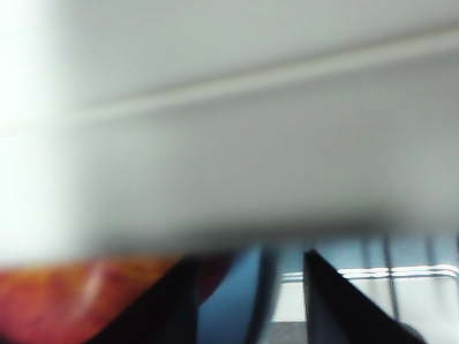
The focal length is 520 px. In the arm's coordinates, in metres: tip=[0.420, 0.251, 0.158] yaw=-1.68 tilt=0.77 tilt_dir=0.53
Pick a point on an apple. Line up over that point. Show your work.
Apple: at (67, 303)
Spot straight below the gripper: (388, 269)
Error right in the image ≈ -0.045 m
Error up in the image ≈ -0.008 m
Image right, in the arm's axes = (cos(yaw), sin(yaw)) = (cos(-1.68), sin(-1.68)) = (-0.109, -0.994)
Image up, in the arm's axes = (-sin(yaw), cos(yaw)) = (0.994, -0.109)
Move = error right × image right + error up × image up = -0.045 × (-0.109, -0.994) + (-0.008) × (0.994, -0.109) = (-0.003, 0.046) m
Target = tip + move = (0.420, 0.251) + (-0.003, 0.046) = (0.417, 0.297) m
Length of the move = √((-0.003)² + 0.046²) = 0.046 m
Lined up already (within 0.02 m)? 0.046 ≥ 0.02, so no
